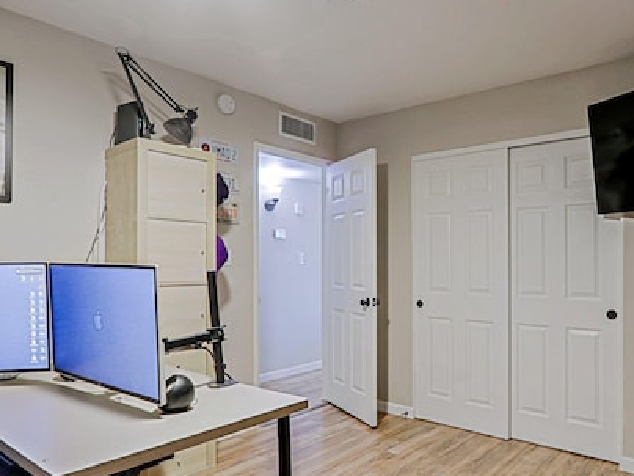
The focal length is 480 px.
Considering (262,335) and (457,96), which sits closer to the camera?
(457,96)

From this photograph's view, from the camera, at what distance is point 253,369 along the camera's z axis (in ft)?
11.4

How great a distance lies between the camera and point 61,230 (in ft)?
9.10

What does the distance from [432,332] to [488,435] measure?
33.2 inches

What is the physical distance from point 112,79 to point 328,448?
8.47ft

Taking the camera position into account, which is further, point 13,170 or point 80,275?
point 13,170

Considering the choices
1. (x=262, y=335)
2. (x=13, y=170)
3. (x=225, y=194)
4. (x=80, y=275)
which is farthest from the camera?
(x=262, y=335)

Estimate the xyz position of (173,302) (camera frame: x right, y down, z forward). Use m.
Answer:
(-0.76, 0.35, 2.73)

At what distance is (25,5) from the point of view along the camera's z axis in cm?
260

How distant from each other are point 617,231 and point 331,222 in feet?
7.30

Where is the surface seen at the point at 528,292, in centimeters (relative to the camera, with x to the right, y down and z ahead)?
(144, 37, 309)

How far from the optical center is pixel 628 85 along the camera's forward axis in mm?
2667

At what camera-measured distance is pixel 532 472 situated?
260cm

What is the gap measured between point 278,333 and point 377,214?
6.46 ft

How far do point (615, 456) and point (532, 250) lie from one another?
1368mm

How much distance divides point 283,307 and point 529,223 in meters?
2.94

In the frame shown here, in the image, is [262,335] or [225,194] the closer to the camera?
[225,194]

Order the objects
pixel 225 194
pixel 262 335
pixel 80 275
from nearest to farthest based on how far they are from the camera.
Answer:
pixel 80 275 → pixel 225 194 → pixel 262 335

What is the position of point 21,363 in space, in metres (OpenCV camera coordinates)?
(-1.17, 0.51, 2.10)

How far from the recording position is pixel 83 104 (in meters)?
2.89

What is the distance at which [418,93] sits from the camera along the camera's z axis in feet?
11.5

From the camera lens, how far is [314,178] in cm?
557

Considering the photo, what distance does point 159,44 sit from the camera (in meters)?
2.93
